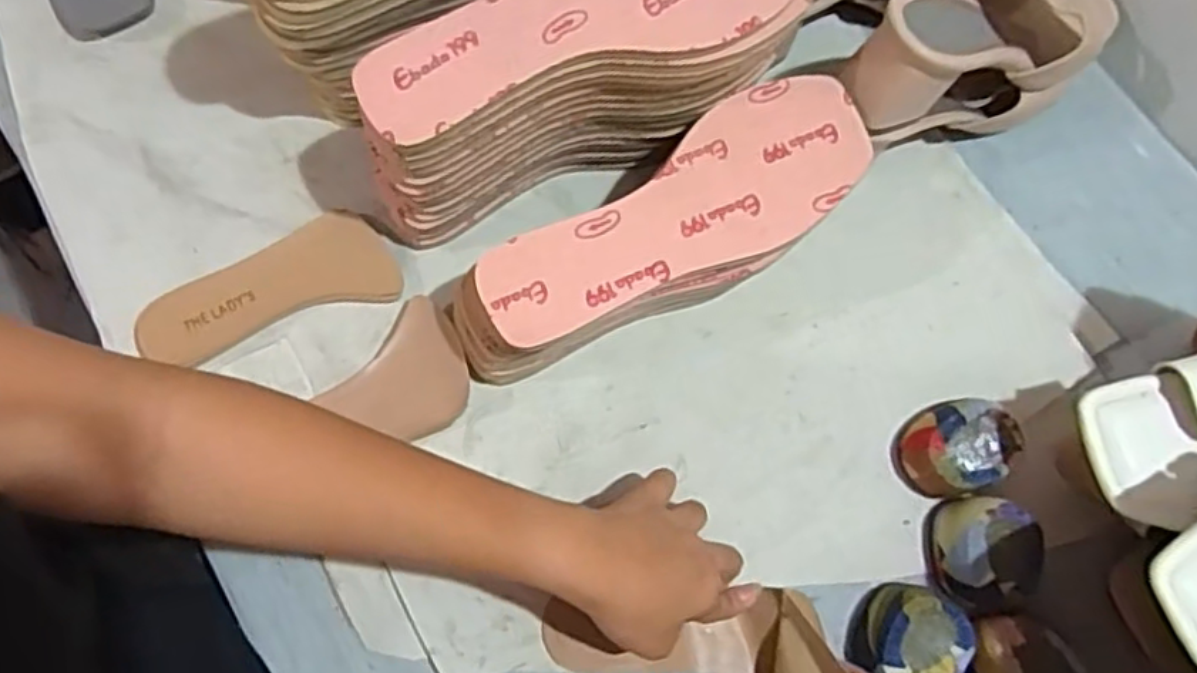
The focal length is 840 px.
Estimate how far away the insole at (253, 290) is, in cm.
52.1
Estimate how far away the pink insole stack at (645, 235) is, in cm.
49.6
